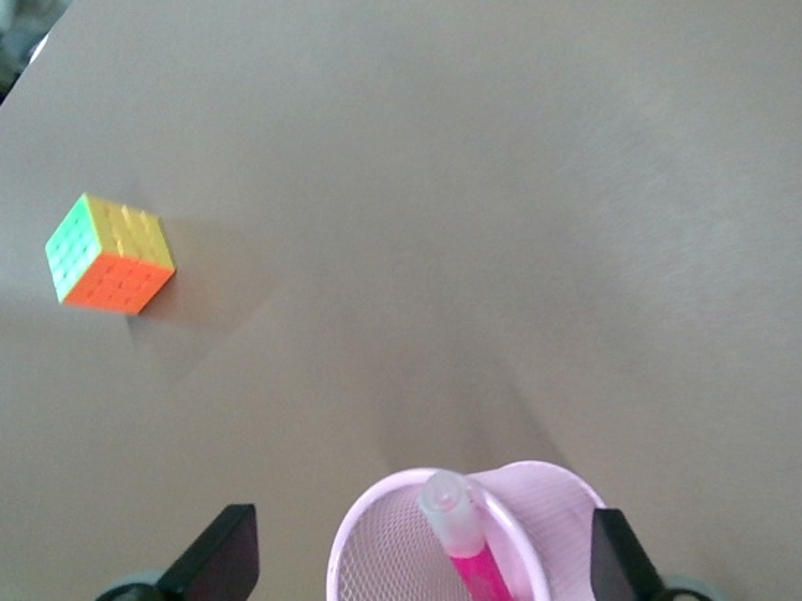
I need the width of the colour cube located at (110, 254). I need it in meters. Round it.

around 0.09 m

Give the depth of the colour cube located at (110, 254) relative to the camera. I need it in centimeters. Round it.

around 40 cm

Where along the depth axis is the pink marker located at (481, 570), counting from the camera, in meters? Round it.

around 0.21 m

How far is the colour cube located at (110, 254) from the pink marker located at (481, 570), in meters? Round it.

around 0.35 m

